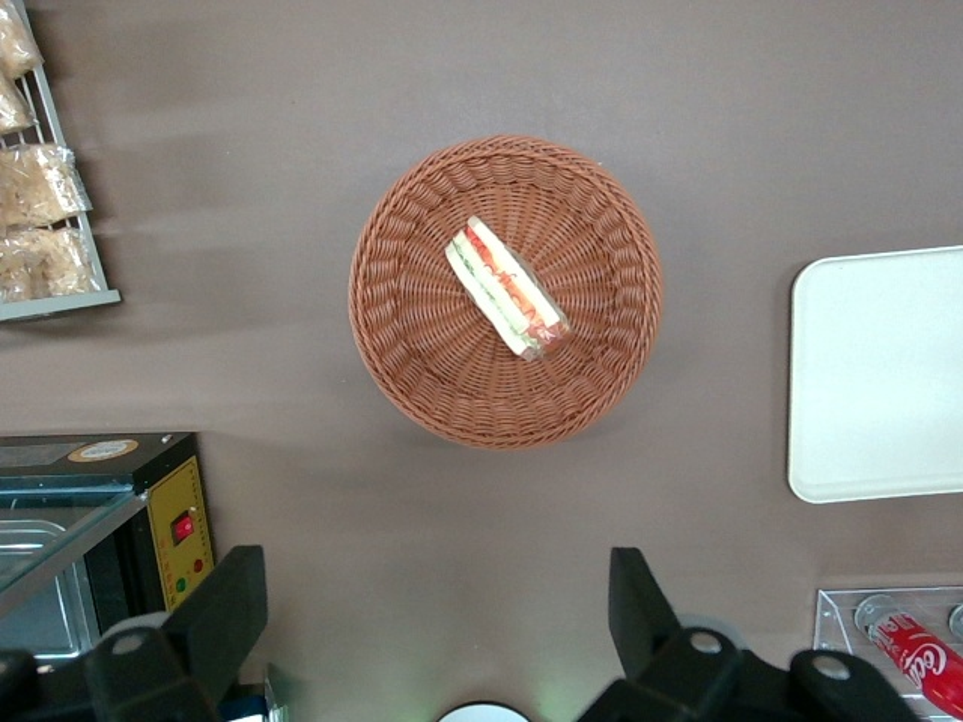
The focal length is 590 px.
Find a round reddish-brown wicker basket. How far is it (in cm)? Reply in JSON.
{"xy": [414, 354], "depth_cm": 60.4}
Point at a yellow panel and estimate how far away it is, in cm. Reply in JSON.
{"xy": [182, 527], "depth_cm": 59.8}
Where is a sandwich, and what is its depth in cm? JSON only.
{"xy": [509, 288], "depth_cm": 50.0}
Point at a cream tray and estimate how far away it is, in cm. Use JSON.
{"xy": [879, 376], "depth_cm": 60.9}
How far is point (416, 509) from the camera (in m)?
0.66
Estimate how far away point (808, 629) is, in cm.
67.8
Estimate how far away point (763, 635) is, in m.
0.68
